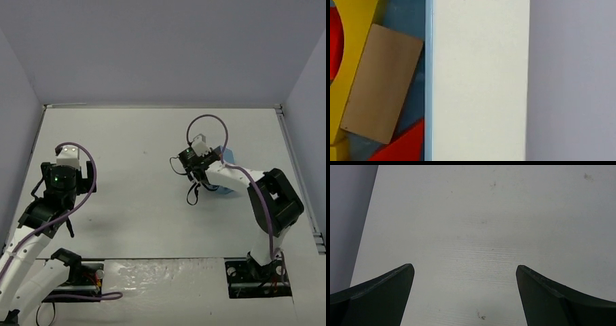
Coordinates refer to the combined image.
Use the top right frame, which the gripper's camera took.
Operator: Estimate the actual length of the tan cuboid at (381, 83).
[A] 5.0 centimeters [B] 2.3 centimeters [C] 0.5 centimeters [D] 1.0 centimeters
Robot: [A]
Operator: Find the true width of the tan cuboid at (381, 83). In centimeters, please.
Robot: 2.4 centimeters
Operator: Quick one: depth of the tan cuboid at (381, 83)?
[A] 27.3 centimeters [B] 10.3 centimeters [C] 16.7 centimeters [D] 6.3 centimeters
Robot: [C]
